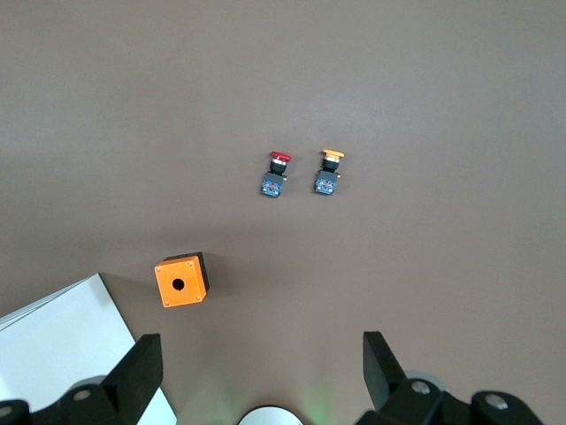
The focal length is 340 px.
How far is the orange cap at (327, 172) from where the picture was taken?
=> roughly 60.6 cm
What is the Euclidean distance between the orange cap at (327, 172) and the red-capped button at (278, 172)?
=> roughly 8.9 cm
Compute the depth of the red-capped button at (278, 172) in camera coordinates.
=> roughly 61.9 cm
camera to the spot at pixel (507, 362) distance pls
=> roughly 68.5 cm
For this image, determine the depth of the spot at pixel (262, 60).
=> roughly 60.4 cm
Depth reading at the spot at pixel (201, 333)?
=> roughly 68.6 cm
